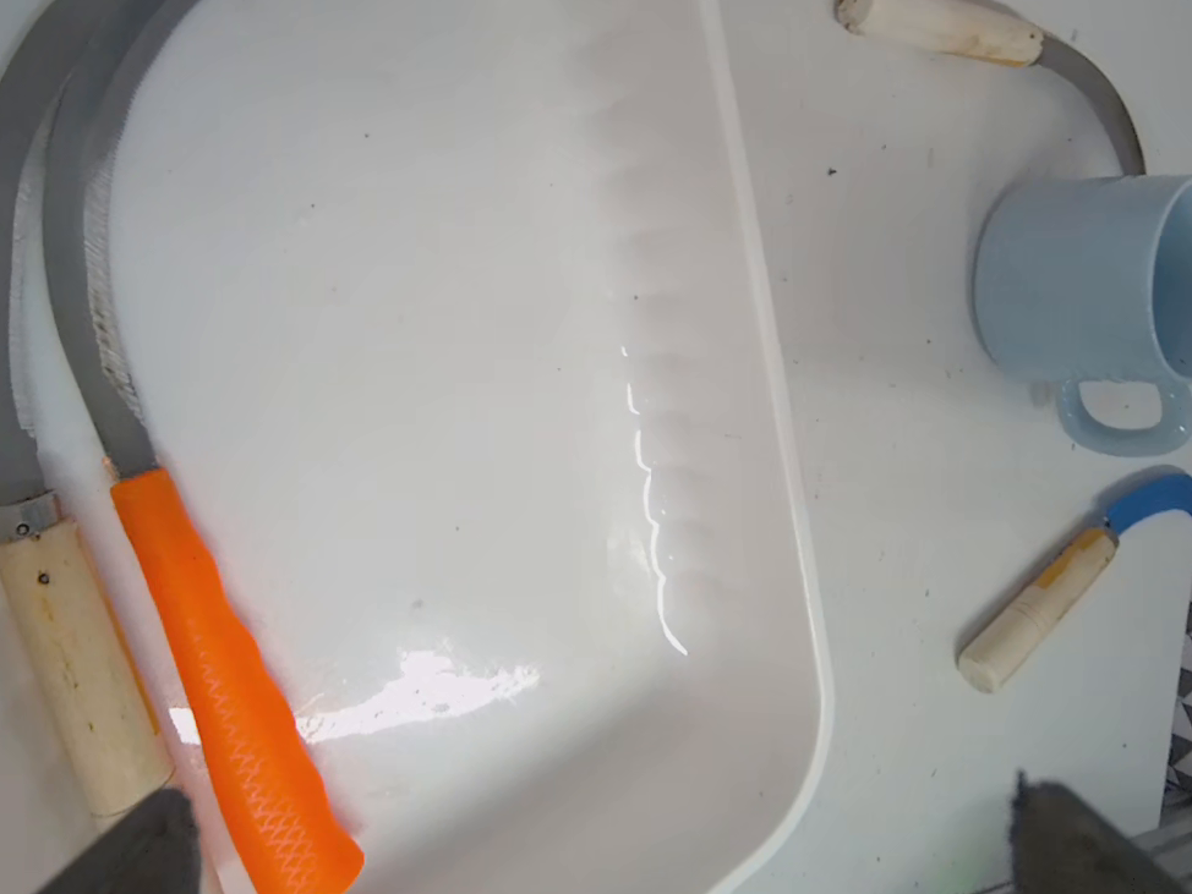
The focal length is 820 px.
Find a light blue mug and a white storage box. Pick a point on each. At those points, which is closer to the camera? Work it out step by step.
Light blue mug: pixel (1098, 284), depth: about 38.0 cm
White storage box: pixel (463, 322), depth: about 29.8 cm
Depths: 29.8 < 38.0
Closer to the camera: white storage box
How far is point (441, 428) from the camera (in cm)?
29.7
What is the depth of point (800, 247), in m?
0.376
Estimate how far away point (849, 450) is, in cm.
40.1
